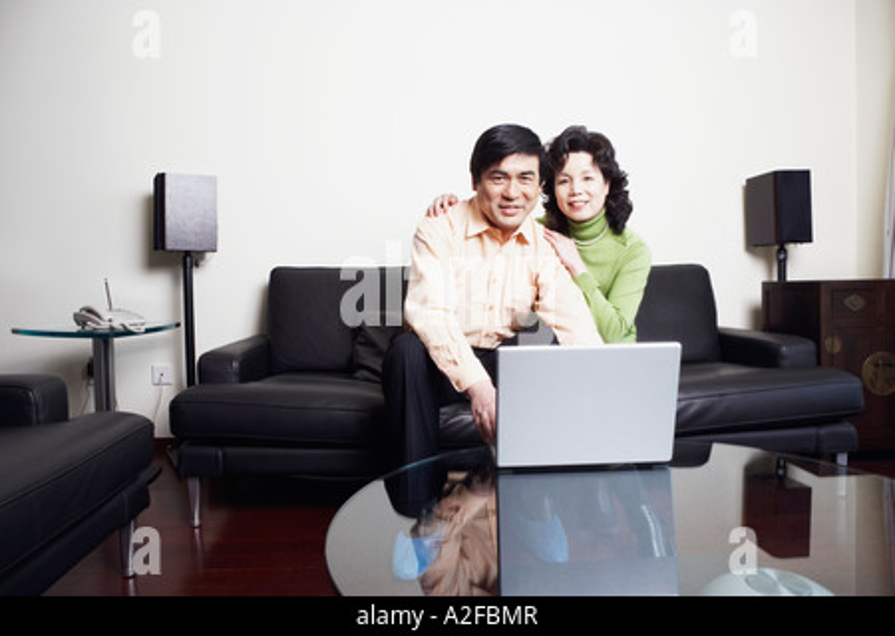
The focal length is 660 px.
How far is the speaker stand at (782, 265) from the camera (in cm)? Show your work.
Opposite edges: (782, 244), (782, 281)
Actual size ~ 16.0 cm
Size in pixels = 281 - 244 = 37 px
Distance from the camera = focal length * actual size / size in pixels = 660 * 16.0 / 37 = 285.4 cm
